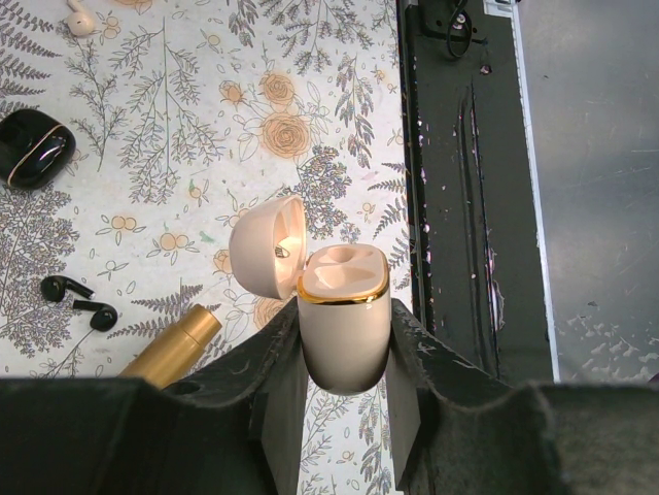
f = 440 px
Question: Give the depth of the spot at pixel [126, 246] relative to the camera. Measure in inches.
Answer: 12.9 inches

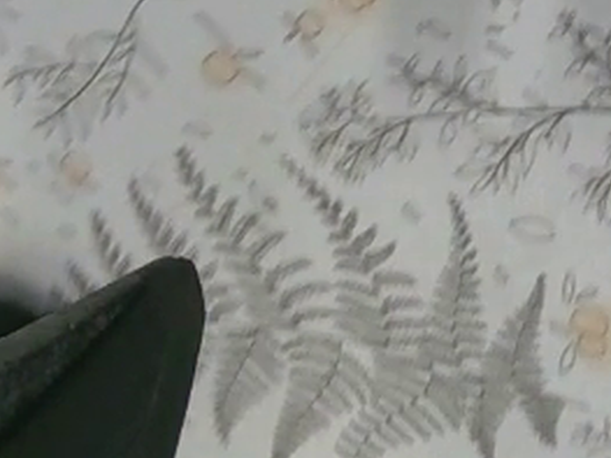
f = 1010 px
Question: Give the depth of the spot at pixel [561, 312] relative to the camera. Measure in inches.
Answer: 9.2 inches

